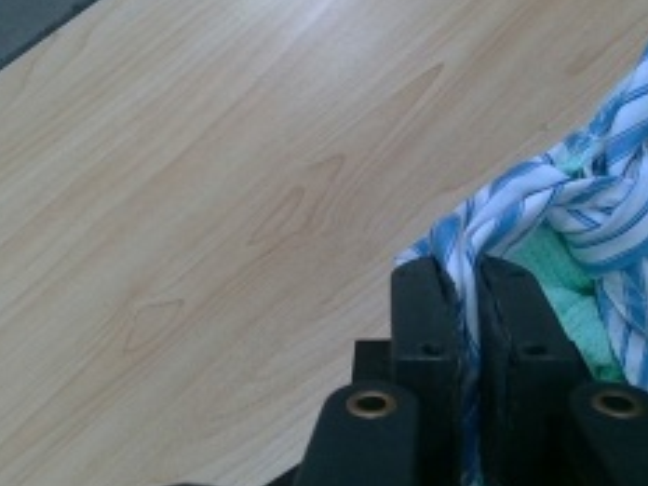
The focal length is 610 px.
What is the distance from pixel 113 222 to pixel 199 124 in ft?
0.210

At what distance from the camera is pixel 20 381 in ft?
0.874

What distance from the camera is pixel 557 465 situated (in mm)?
69

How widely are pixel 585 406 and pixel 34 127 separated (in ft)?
1.084

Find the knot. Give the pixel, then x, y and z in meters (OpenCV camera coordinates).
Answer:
[618,202], at (0.050, -0.007, 0.099)

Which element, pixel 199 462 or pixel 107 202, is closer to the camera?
pixel 199 462

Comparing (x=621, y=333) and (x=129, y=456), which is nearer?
(x=621, y=333)

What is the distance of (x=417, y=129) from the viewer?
28.9cm

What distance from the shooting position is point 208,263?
27.6 cm

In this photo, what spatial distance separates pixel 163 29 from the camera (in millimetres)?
350

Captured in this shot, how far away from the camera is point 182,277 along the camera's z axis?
0.903 ft

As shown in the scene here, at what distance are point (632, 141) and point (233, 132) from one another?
9.11 inches

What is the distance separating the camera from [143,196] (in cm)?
30.0

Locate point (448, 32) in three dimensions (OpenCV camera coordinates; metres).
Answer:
(0.065, -0.109, 0.314)

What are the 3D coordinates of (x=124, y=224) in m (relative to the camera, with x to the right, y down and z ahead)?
(-0.091, -0.008, 0.294)

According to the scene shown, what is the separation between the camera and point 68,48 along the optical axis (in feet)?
1.165

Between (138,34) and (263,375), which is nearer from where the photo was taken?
(263,375)

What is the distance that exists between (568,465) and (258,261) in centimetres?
21.4
